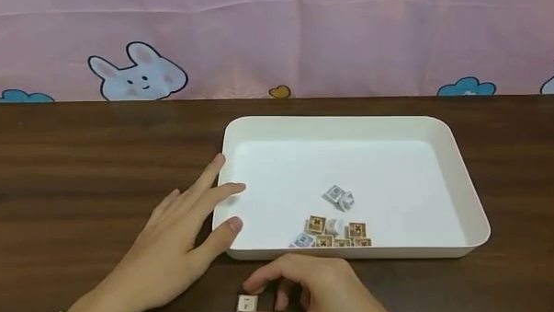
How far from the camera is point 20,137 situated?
57.7 centimetres

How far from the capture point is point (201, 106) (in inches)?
24.60

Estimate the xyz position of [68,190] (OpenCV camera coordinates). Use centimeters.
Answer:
(-23.0, 4.1, 51.5)

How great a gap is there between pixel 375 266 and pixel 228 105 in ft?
1.009

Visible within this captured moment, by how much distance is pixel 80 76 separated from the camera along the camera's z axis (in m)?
0.584

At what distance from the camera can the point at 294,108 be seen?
621 millimetres

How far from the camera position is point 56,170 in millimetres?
535

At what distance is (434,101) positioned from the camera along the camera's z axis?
642 millimetres

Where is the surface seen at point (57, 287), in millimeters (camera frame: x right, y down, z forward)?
(-207, 136, 458)

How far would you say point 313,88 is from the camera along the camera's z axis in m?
0.608

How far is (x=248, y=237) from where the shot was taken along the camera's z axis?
47.7 centimetres

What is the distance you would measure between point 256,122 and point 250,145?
33mm

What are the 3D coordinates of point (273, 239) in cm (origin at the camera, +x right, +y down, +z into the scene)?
(-0.3, 9.3, 47.6)

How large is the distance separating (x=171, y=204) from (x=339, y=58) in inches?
11.29

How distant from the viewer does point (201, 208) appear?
44.8 centimetres
